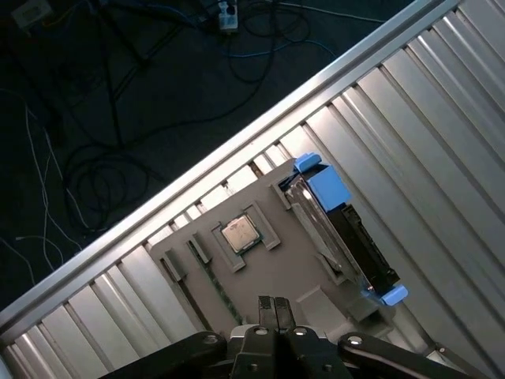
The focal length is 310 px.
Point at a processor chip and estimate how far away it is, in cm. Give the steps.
Location: (241, 233)
Edge pixels: (232, 220), (249, 246)
Size in the image = √((249 - 232)² + (246 - 220)²) = 31 px
Actual size ≈ 3.6 cm
Distance from the camera = focal length · actual size / size in the image = 310 · 3.6 / 31 = 36.0 cm
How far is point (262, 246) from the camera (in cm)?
36.3
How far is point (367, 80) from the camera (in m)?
0.380
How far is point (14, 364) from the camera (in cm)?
36.4
